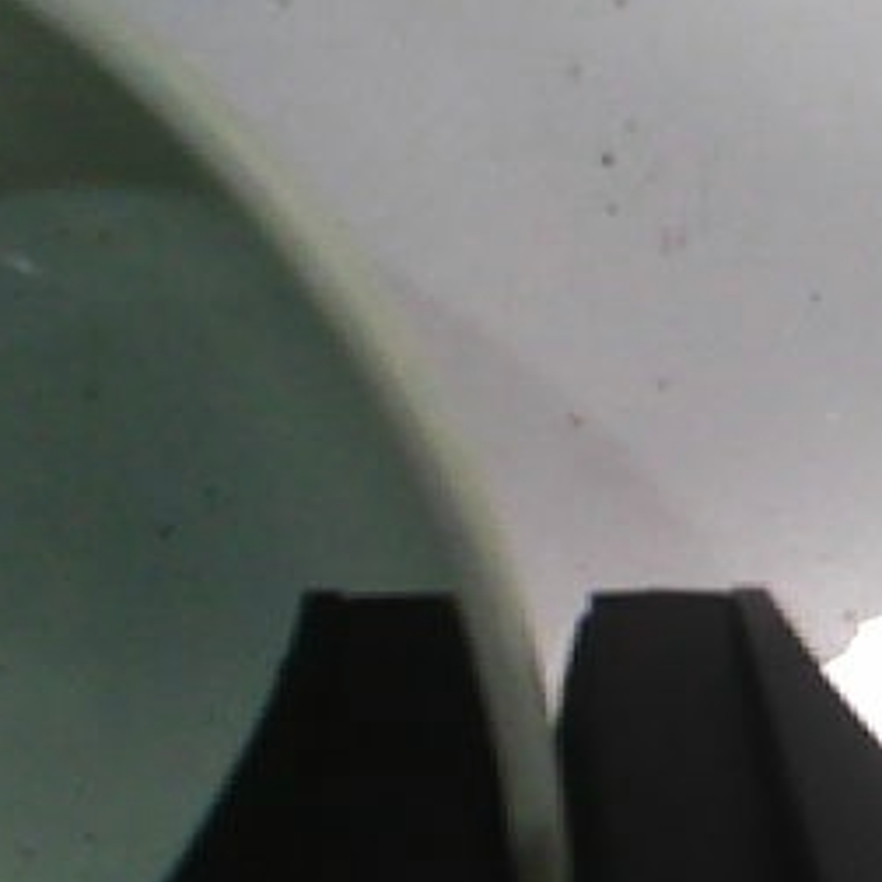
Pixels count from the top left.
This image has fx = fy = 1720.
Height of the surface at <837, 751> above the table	6.9 cm
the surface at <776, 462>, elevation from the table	0.0 cm
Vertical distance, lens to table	15.9 cm
